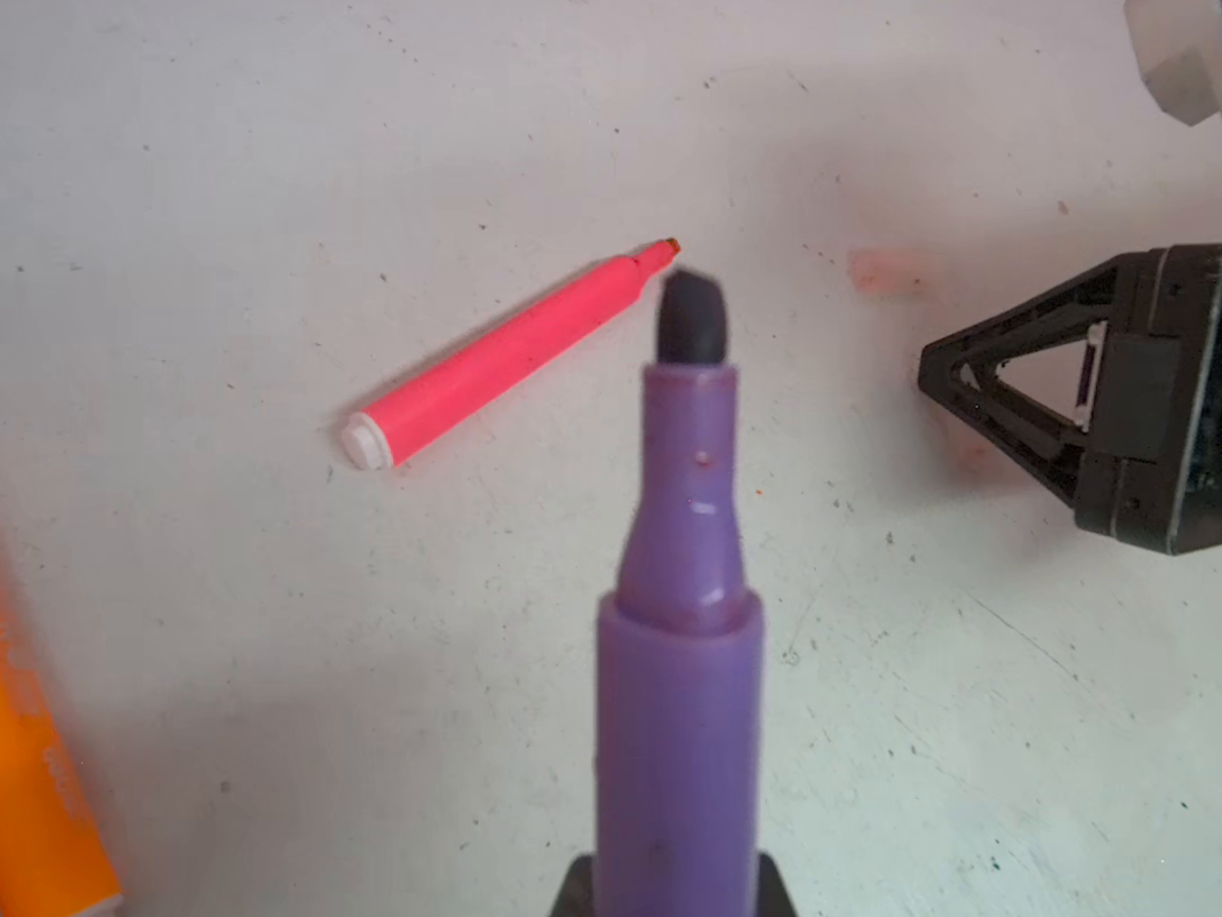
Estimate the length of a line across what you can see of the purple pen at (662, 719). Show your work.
Actual size: about 1.3 cm
Opposite edges: (596, 718), (757, 722)
Size in the image = sqrt((757 - 596)^2 + (722 - 718)^2) = 161 px
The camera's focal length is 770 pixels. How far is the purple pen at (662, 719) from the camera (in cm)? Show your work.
Distance from the camera = focal length * actual size / size in the image = 770 * 1.3 / 161 = 6.2 cm
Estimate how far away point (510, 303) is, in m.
0.227
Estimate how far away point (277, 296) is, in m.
0.201
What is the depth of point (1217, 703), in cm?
26.8
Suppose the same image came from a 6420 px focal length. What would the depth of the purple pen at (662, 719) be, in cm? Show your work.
Distance from the camera = focal length * actual size / size in the image = 6420 * 1.3 / 161 = 51.8 cm
